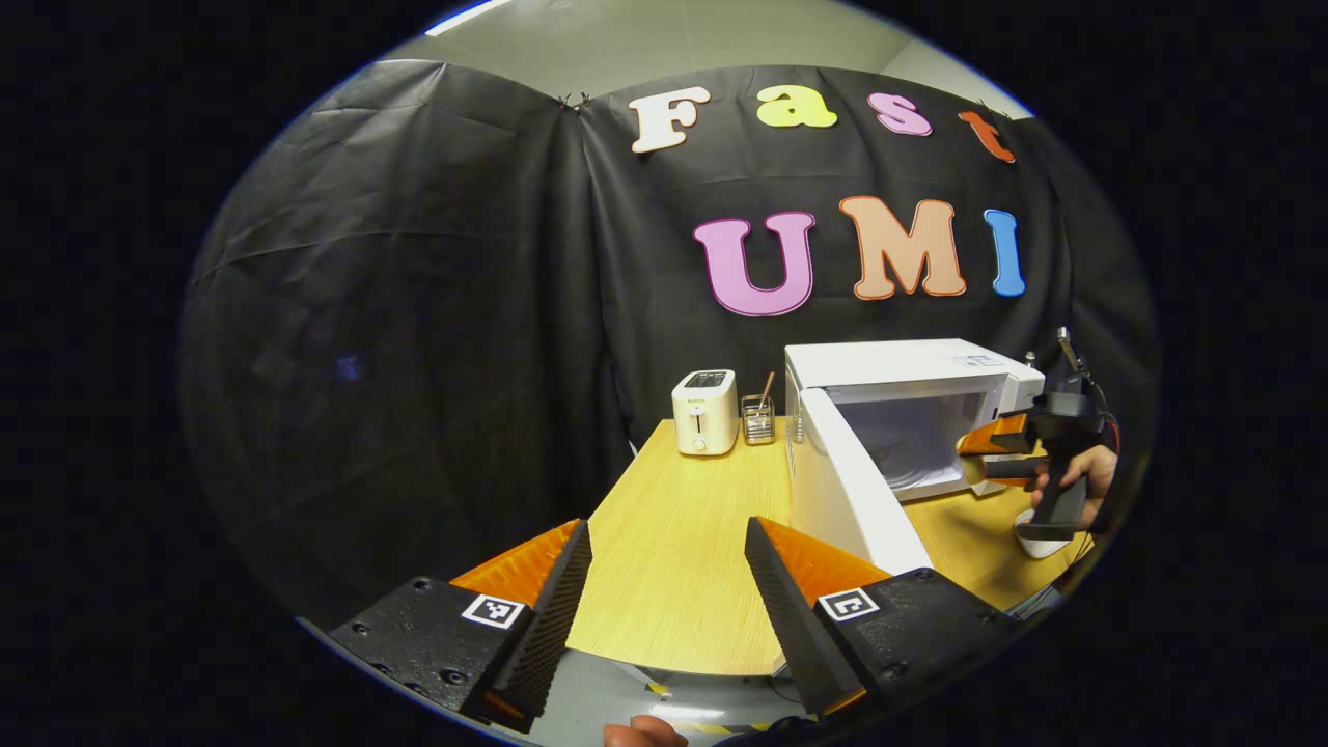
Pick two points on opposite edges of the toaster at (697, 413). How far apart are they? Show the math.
Physical size ~ 13.1 cm
Endpoints: (674, 415), (736, 410)
Size in the image = sqrt((736 - 674)**2 + (415 - 410)**2) = 62 px
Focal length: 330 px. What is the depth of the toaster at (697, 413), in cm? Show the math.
Distance from the camera = focal length * physical size / size in the image = 330 * 13.1 / 62 = 69.7 cm
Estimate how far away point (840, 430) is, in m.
0.283
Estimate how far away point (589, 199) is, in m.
0.830
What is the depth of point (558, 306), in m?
0.793
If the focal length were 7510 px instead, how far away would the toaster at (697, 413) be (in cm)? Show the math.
Distance from the camera = focal length * physical size / size in the image = 7510 * 13.1 / 62 = 1586.8 cm
